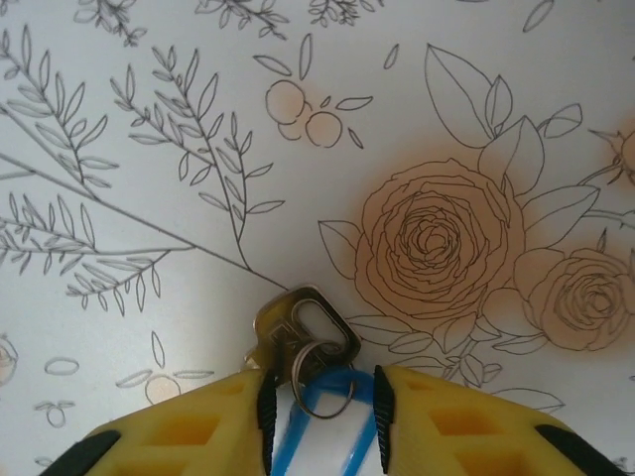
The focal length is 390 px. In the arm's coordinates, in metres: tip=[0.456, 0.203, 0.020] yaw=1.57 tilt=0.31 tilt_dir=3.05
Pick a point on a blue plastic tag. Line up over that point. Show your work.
Blue plastic tag: at (323, 423)
Going straight down, the gripper lands at: (324, 378)
Offset right in the image ≈ -0.001 m
Offset up in the image ≈ -0.014 m
Image right, in the arm's axes = (cos(yaw), sin(yaw)) = (cos(1.57), sin(1.57)) = (0.001, 1.000)
Image up, in the arm's axes = (-sin(yaw), cos(yaw)) = (-1.000, 0.001)
Move = offset right × image right + offset up × image up = -0.001 × (0.001, 1.000) + (-0.014) × (-1.000, 0.001) = (0.014, -0.001) m
Goal = tip + move = (0.456, 0.203) + (0.014, -0.001) = (0.470, 0.202) m
Distance to move = √(0.014² + (-0.001)²) = 0.014 m
Lined up already (within 0.02 m)? 0.014 < 0.02, so yes
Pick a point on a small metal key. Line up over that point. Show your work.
Small metal key: at (303, 330)
Going straight down, the gripper lands at: (324, 378)
Offset right in the image ≈ -0.005 m
Offset up in the image ≈ 0.012 m
Image right, in the arm's axes = (cos(yaw), sin(yaw)) = (cos(1.57), sin(1.57)) = (0.001, 1.000)
Image up, in the arm's axes = (-sin(yaw), cos(yaw)) = (-1.000, 0.001)
Move = offset right × image right + offset up × image up = -0.005 × (0.001, 1.000) + 0.012 × (-1.000, 0.001) = (-0.012, -0.005) m
Goal = tip + move = (0.456, 0.203) + (-0.012, -0.005) = (0.444, 0.198) m
Distance to move = √((-0.012)² + (-0.005)²) = 0.013 m
Lined up already (within 0.02 m)? 0.013 < 0.02, so yes
